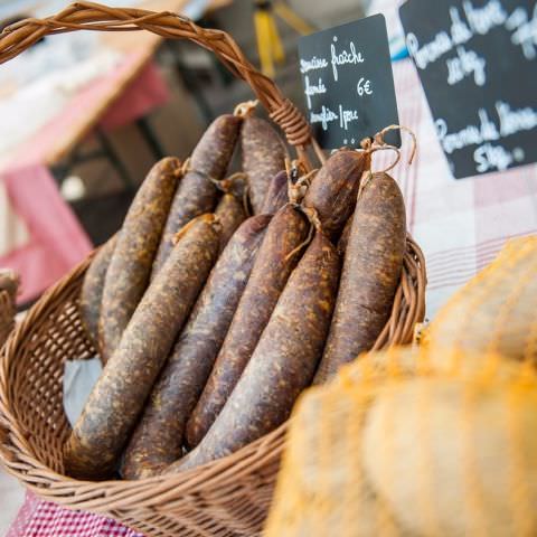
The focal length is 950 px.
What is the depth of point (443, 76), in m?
0.583
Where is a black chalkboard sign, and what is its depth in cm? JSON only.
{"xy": [349, 83], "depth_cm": 65.3}
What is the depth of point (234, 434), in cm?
56.7
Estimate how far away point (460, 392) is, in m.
0.409
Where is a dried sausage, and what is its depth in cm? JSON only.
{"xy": [141, 354], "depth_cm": 64.3}
